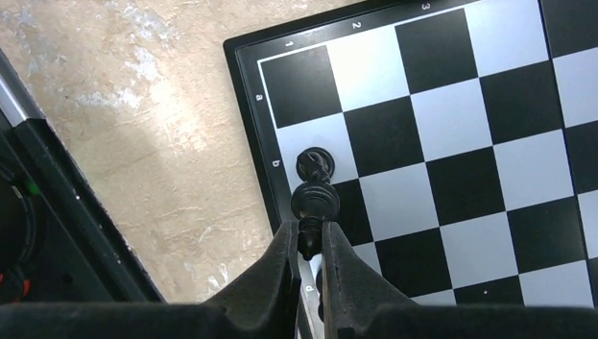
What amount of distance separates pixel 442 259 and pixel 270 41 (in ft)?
0.43

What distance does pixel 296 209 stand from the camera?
0.17m

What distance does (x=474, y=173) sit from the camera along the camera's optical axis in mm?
190

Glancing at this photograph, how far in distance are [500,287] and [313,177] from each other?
0.343 feet

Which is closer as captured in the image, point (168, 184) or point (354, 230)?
point (354, 230)

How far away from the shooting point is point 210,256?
0.22 meters

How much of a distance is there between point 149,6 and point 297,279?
0.576 feet

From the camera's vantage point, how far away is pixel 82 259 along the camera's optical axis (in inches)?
8.60

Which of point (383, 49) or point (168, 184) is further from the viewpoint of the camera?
point (168, 184)

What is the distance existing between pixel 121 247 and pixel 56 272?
0.113 feet

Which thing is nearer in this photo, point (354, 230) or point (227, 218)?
point (354, 230)

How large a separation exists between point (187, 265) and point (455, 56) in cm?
17.1

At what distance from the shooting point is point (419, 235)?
0.639 feet

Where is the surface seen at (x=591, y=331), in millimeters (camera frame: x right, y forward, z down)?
(23, 31, 13)

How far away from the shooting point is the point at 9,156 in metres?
0.22

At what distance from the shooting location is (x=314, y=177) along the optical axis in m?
0.19

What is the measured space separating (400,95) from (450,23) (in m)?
0.04

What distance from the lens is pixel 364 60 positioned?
19.1 cm

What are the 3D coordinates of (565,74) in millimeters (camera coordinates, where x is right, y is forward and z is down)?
(119, 182, -42)

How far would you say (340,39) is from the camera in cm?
19.1

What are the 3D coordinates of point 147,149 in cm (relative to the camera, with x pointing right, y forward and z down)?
(-7.9, 22.2, -1.0)
